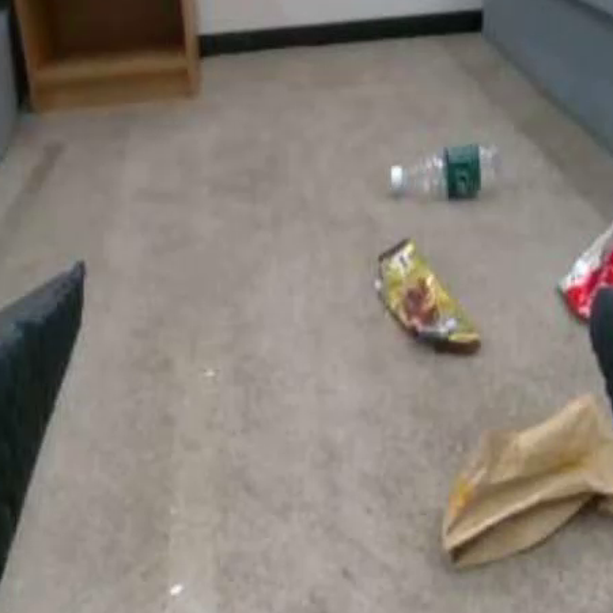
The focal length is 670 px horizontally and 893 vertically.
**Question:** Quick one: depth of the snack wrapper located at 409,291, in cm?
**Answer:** I'd say 89.9 centimeters.

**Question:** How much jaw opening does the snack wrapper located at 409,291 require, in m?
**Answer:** Around 0.076 meters across.

